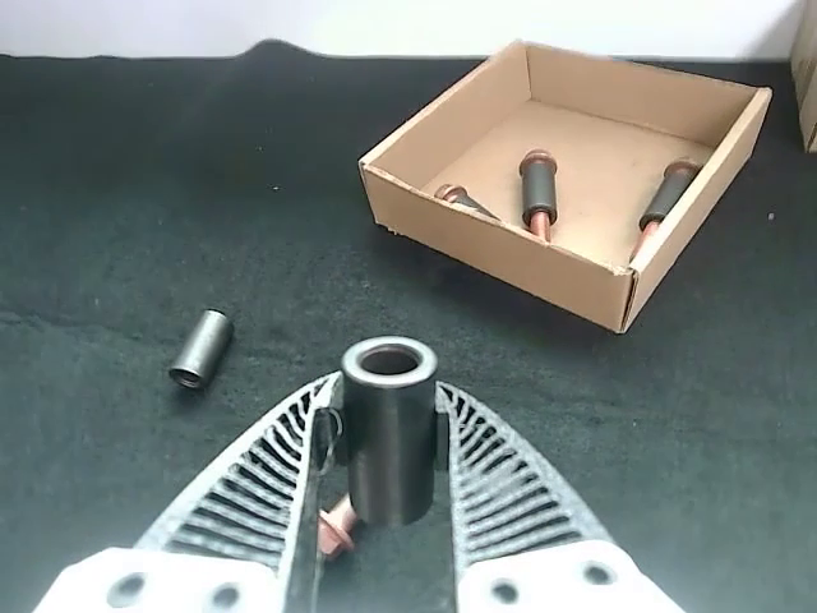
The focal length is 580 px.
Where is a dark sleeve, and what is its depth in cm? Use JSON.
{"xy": [388, 448], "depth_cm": 11.8}
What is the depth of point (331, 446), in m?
0.119
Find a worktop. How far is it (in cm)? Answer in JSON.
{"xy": [129, 192], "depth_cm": 43.9}
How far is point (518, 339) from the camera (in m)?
0.286
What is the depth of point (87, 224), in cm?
41.7
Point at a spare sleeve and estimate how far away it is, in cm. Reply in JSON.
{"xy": [202, 348], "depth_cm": 29.5}
